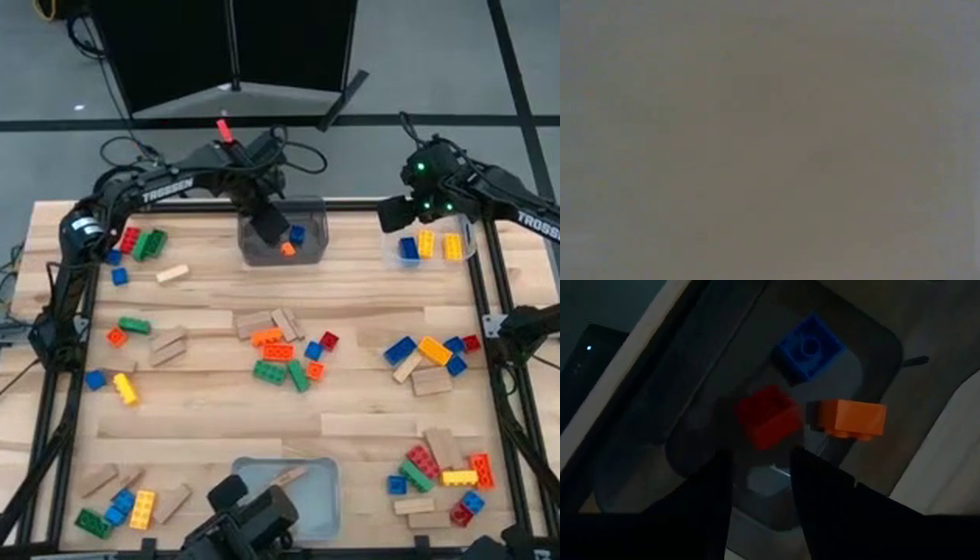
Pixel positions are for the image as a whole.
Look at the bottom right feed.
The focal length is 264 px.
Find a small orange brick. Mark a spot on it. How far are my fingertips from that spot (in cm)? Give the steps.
Where the fingertips would meet: at (766, 462), depth ≈ 11.0 cm
Small orange brick: at (848, 419), depth ≈ 16.1 cm
Forward = object depth − fingertip depth = 16.1 − 11.0 = 5.1 cm
Right of the fingertips ≈ 5.6 cm
Down from the fingertips ≈ -1.8 cm
Straight-line distance = √(forward² + right² + down²) = √(5.1² + 5.6² + (-1.8)²) = 7.8 cm
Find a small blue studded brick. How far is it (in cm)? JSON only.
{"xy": [808, 347], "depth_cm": 16.9}
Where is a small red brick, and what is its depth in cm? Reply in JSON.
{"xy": [766, 416], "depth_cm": 16.2}
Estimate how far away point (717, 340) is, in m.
0.190
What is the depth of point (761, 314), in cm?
19.2
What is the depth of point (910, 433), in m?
0.200
